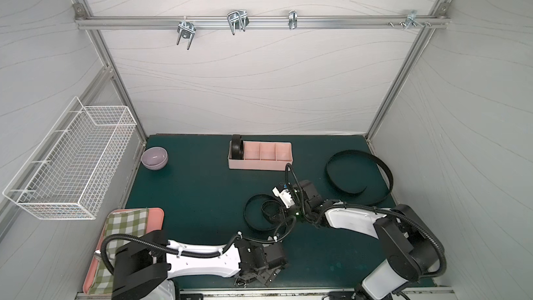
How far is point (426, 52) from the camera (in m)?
0.90
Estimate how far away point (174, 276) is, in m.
0.44
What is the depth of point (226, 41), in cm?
90.7
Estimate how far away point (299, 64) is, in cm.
97.7
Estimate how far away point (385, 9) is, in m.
0.82
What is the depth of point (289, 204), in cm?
83.2
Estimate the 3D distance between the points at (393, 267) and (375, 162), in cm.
71.6
